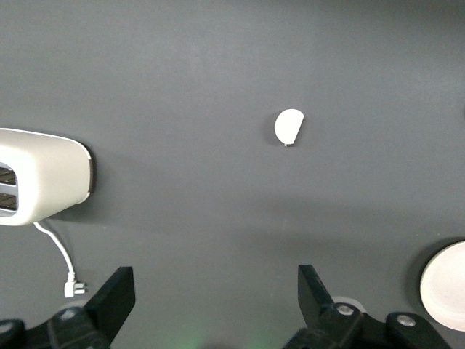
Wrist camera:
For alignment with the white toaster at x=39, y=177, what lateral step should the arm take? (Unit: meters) Left: 0.28 m
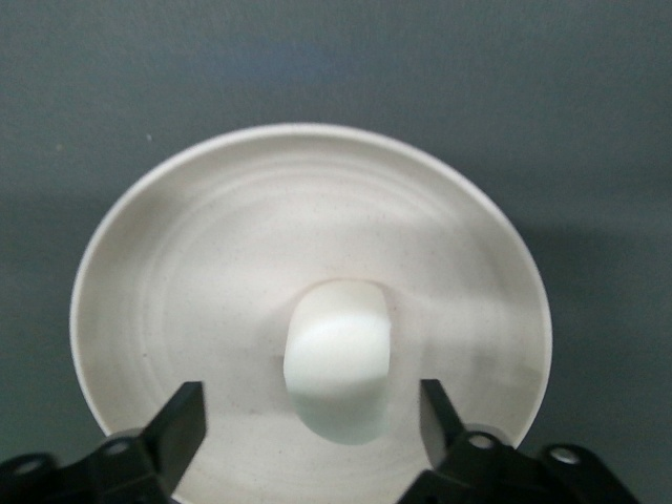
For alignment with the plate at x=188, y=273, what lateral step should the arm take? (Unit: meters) Left: 0.06 m
